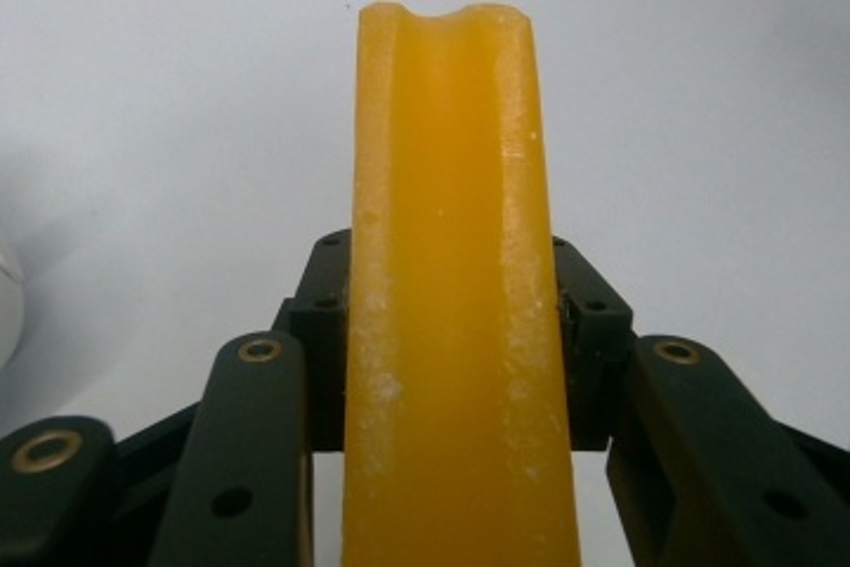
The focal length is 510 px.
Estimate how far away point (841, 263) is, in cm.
25.1
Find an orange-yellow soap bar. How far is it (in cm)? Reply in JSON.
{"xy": [459, 471], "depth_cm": 7.0}
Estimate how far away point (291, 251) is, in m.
0.222
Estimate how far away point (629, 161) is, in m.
0.256
